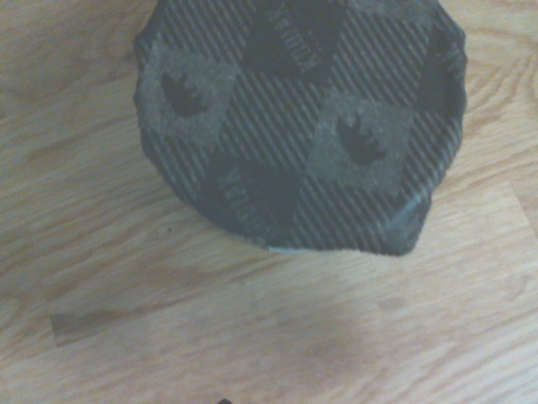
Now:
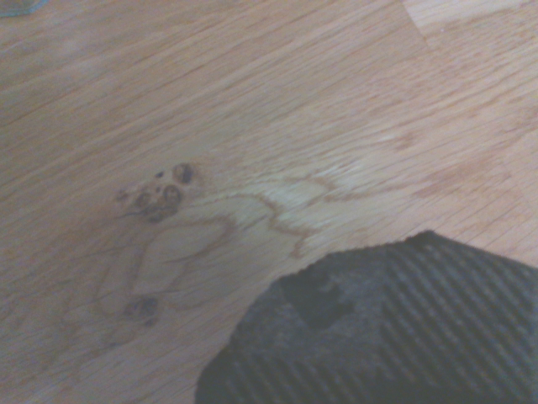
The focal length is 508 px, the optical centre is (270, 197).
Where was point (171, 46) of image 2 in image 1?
out of view
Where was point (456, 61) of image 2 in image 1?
out of view
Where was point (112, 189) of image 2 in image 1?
out of view
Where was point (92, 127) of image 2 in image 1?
out of view
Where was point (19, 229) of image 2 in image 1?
out of view
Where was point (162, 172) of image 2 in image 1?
out of view
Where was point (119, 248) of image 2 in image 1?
[123, 14]
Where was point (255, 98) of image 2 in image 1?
out of view
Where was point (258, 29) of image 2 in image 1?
out of view
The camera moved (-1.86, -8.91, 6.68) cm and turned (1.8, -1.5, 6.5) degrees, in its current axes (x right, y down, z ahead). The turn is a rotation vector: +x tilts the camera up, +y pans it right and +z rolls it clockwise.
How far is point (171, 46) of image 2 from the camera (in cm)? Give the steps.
Match in image 1: out of view, so can't triangulate
Estimated depth ≈ 19.5 cm
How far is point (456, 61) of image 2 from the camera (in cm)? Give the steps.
Match in image 1: out of view, so can't triangulate
Estimated depth ≈ 19.1 cm
